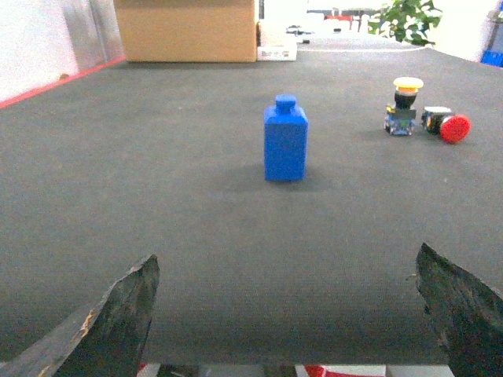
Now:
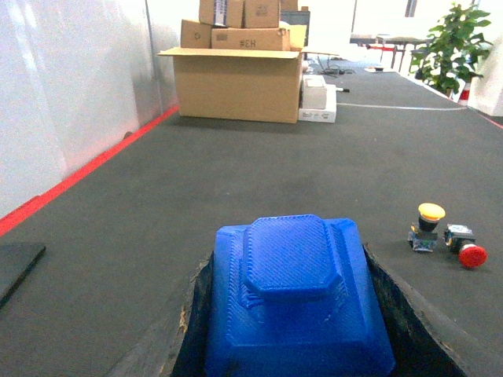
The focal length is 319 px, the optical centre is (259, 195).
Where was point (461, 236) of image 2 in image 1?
[440, 113]
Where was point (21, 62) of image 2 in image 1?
out of view
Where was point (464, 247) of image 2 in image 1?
[445, 120]
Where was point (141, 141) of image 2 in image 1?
[80, 79]
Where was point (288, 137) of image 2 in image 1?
[246, 70]
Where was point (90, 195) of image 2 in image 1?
[11, 118]
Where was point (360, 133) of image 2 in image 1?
[323, 66]
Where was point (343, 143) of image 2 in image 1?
[305, 72]
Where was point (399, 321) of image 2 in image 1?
on the gripper
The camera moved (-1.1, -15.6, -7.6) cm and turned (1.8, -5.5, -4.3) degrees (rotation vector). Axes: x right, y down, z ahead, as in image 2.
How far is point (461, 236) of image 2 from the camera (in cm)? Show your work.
In image 1: (440, 113)
Lens distortion: small
With the camera's turn undone = (440, 113) rotated by (-1.8, 5.5, 4.3) degrees = (487, 134)
Shift in y = 134 − 236 = -102 px
Pixels from centre = 134 − 195 = -61 px
Depth = (focal length × move down − pixels from centre × move ahead) / shift = (319 × (-15.6) − (-61) × (-7.6)) / (-102) = (-4976.4 − 463.6) / (-102) = -5440 / (-102) = 53.3 cm
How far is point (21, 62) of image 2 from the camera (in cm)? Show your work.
In image 1: out of view, so can't triangulate
Estimated depth ≈ 65.8 cm
